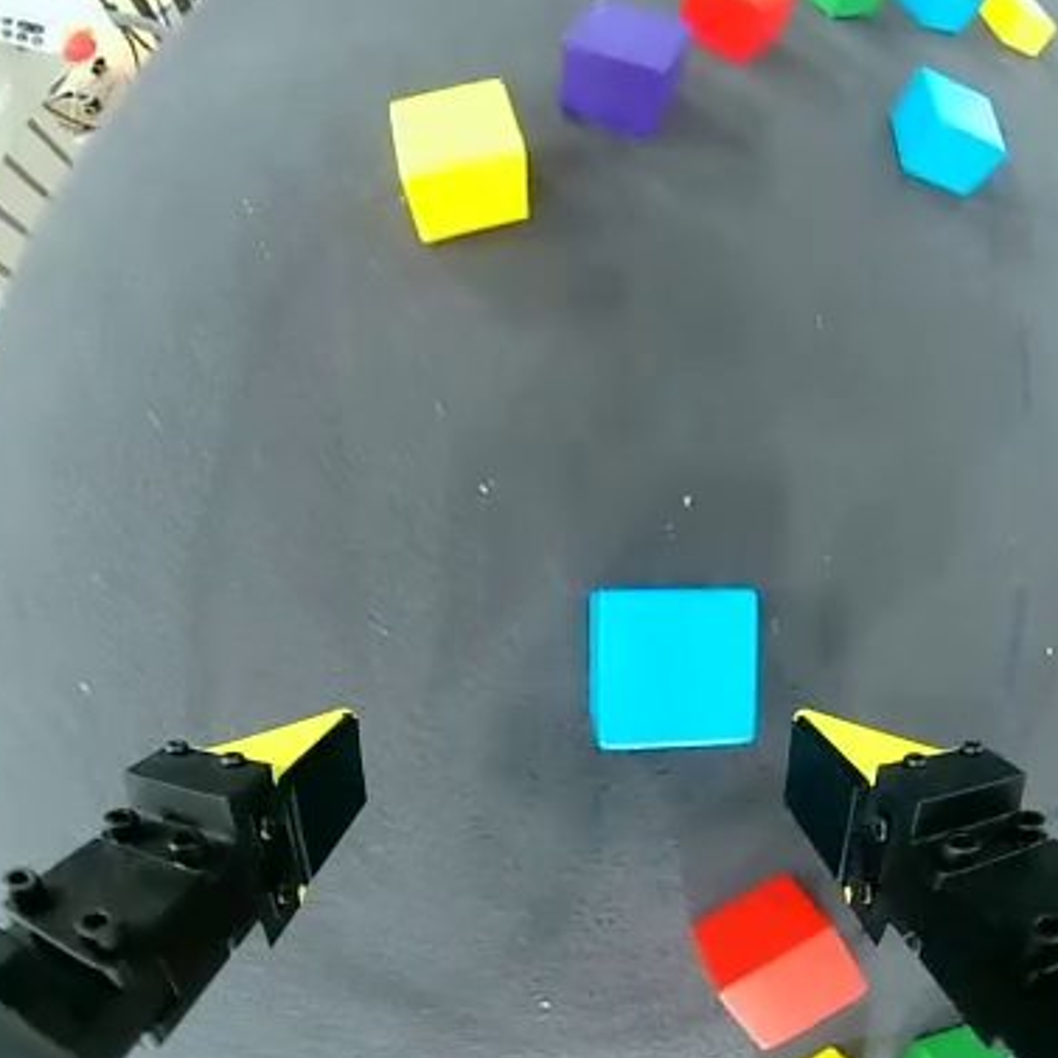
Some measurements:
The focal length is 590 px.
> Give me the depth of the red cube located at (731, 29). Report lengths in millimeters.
152
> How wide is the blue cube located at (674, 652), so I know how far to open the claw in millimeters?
31
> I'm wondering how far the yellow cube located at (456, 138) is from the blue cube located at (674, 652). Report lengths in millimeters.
124
